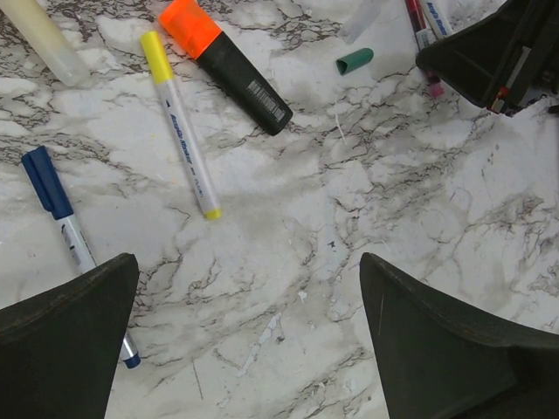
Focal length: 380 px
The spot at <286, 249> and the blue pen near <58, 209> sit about 15 cm from each other.
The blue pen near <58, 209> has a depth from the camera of 21 cm.
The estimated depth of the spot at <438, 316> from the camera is 9 cm.
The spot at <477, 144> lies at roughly 38 cm from the camera.
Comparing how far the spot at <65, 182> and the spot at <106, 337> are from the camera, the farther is the spot at <65, 182>.
